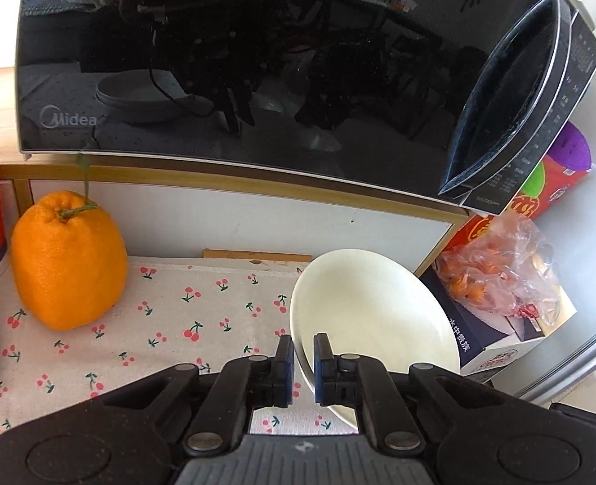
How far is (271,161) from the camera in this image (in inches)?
8.92

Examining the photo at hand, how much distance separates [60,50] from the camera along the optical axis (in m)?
0.13

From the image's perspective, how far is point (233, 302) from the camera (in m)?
0.29

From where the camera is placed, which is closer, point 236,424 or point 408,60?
point 236,424

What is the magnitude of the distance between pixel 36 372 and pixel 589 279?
857 millimetres

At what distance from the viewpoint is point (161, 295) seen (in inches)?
10.42

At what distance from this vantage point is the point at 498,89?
21.9 centimetres

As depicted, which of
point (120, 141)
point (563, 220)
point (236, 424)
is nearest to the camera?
point (236, 424)

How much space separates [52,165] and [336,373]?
267 millimetres

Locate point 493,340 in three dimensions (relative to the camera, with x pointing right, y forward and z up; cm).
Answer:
(33.9, 48.9, -16.5)

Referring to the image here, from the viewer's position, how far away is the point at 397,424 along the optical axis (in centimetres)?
6.2

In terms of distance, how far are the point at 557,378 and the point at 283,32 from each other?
79.7 centimetres

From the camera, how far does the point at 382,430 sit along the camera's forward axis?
2.36 inches

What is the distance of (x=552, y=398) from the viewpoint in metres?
0.53

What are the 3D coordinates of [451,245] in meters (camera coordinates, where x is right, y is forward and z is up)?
(0.284, 0.578, -0.003)

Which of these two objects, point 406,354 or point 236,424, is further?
point 406,354

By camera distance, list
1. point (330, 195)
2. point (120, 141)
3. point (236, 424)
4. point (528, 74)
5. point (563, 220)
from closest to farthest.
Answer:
point (236, 424) < point (120, 141) < point (528, 74) < point (330, 195) < point (563, 220)

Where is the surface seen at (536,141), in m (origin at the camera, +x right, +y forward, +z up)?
(0.235, 0.258, 0.105)

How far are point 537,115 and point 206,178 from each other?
276 millimetres

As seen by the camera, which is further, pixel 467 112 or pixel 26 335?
pixel 467 112

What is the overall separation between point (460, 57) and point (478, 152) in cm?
8.8

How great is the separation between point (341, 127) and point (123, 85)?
0.473ft

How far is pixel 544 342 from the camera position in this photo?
0.58m
